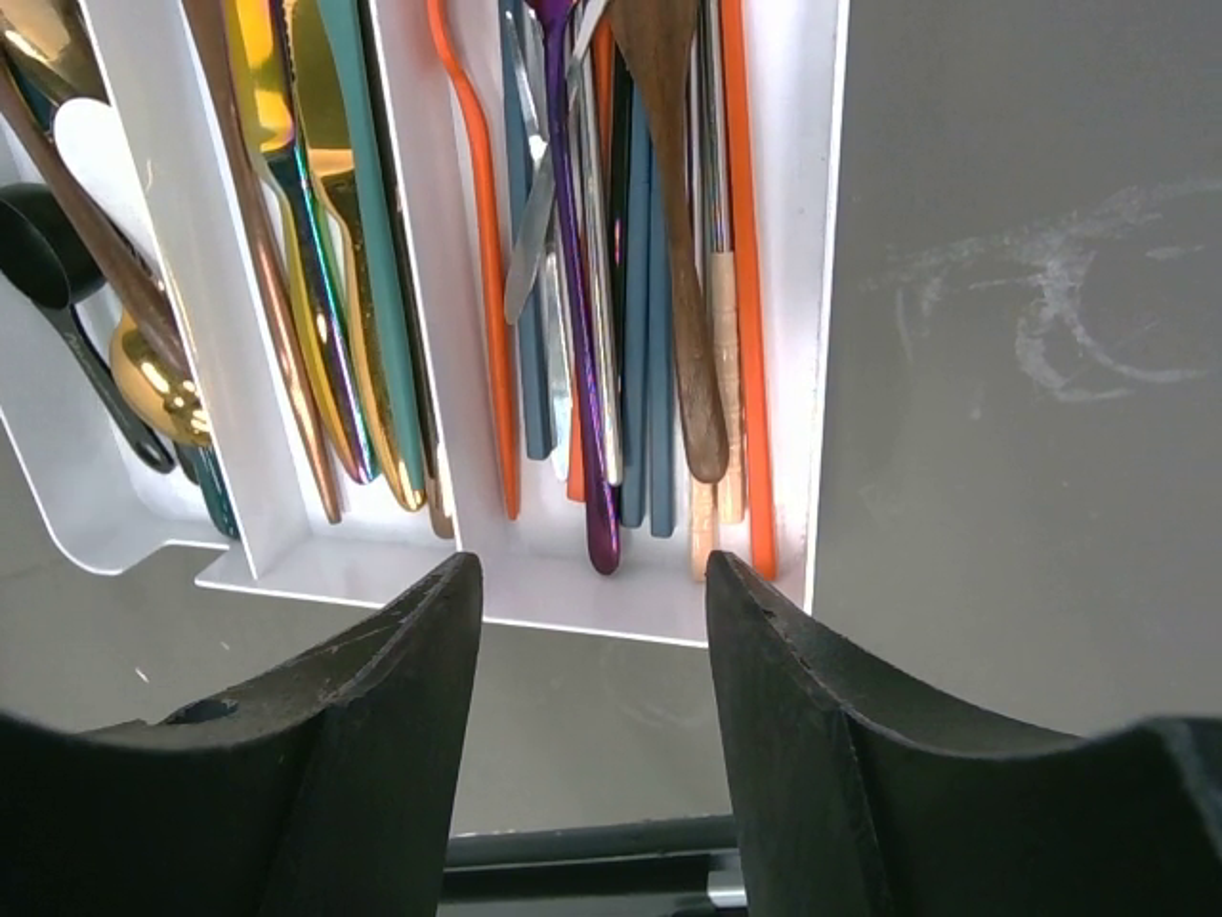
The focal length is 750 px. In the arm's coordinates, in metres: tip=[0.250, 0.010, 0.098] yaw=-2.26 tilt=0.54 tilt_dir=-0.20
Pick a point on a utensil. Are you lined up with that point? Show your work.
Utensil: pixel (655, 33)
Going straight down, the gripper lands at: (668, 433)
Error right in the picture ~ -0.005 m
Error up in the picture ~ 0.102 m
Picture right, in the arm's axes = (cos(yaw), sin(yaw)) = (cos(-2.26), sin(-2.26)) = (-0.636, -0.772)
Picture up, in the arm's axes = (-sin(yaw), cos(yaw)) = (0.772, -0.636)
Move = error right * picture right + error up * picture up = -0.005 * (-0.636, -0.772) + 0.102 * (0.772, -0.636) = (0.082, -0.061) m
Target = tip + move = (0.250, 0.010) + (0.082, -0.061) = (0.332, -0.051) m
Distance to move = sqrt(0.082**2 + (-0.061)**2) = 0.102 m
Lined up (within 0.02 m)? 0.102 >= 0.02, so no
